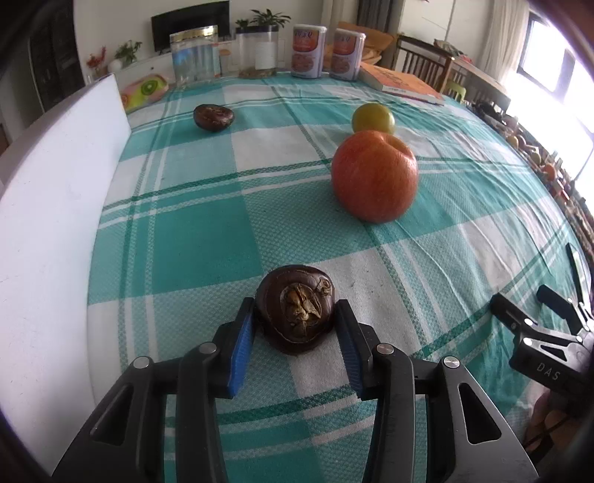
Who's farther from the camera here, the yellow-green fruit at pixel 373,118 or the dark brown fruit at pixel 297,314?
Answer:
My answer is the yellow-green fruit.
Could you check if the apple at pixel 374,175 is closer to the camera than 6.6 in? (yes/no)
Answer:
yes
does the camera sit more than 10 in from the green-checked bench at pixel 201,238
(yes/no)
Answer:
no
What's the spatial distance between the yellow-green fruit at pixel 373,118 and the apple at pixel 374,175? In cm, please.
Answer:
Roughly 11.8 cm.
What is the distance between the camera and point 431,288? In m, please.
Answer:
Approximately 0.136 m.
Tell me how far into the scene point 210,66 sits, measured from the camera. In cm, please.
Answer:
About 30.4 cm.
